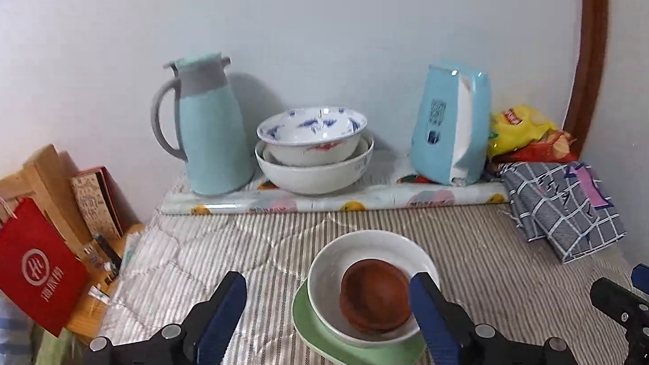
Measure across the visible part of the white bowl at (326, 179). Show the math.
True size ≈ 16.1 cm
Edges: (261, 170), (368, 162)
Size in pixels = √((368 - 261)² + (170 - 162)²) = 107 px
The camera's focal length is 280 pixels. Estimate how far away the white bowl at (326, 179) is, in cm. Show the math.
Depth = focal length × true size / size in pixels = 280 × 16.1 / 107 = 42.1 cm
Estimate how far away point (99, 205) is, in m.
0.58
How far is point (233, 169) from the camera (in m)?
0.46
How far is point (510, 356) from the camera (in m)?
0.06
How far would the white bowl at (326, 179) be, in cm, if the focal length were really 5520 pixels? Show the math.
Depth = focal length × true size / size in pixels = 5520 × 16.1 / 107 = 830.6 cm
